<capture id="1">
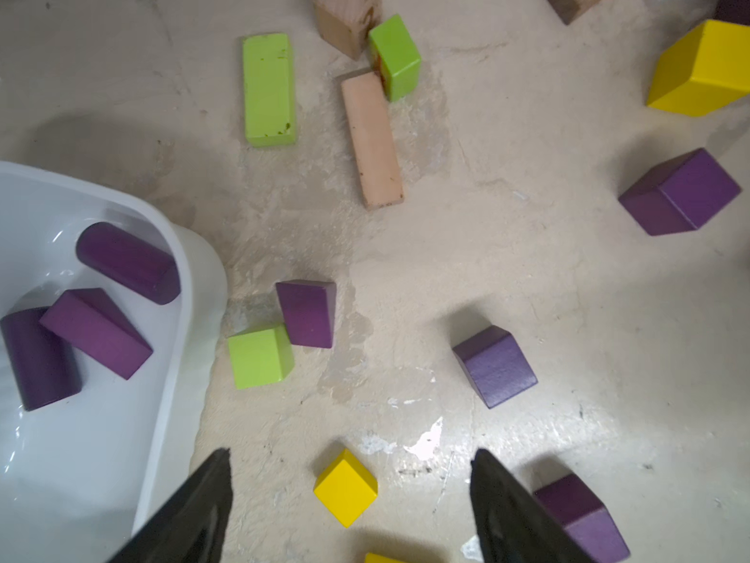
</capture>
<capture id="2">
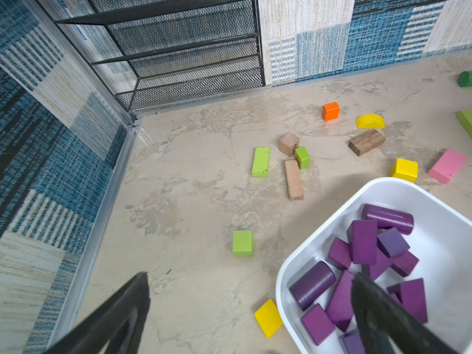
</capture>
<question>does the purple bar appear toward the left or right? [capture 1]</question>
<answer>left</answer>
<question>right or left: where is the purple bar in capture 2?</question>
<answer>right</answer>
